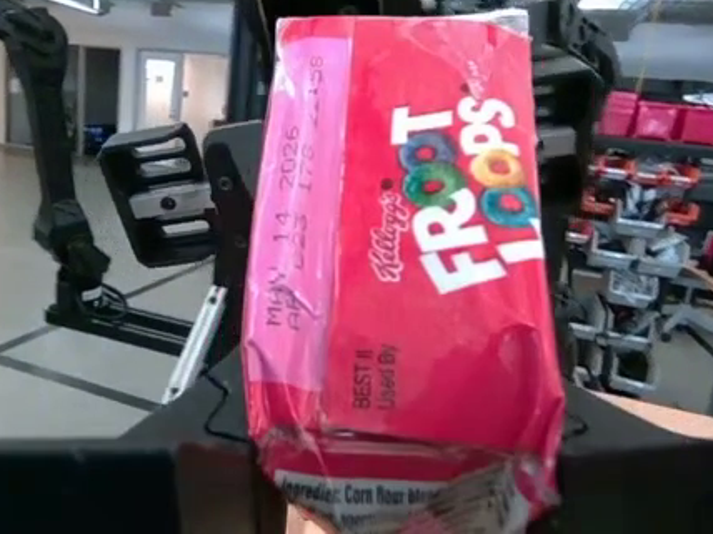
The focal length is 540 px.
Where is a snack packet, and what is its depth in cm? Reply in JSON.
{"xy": [407, 393], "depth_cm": 6.3}
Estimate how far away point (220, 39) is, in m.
4.34
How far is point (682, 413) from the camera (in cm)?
68.6
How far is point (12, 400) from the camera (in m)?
2.07
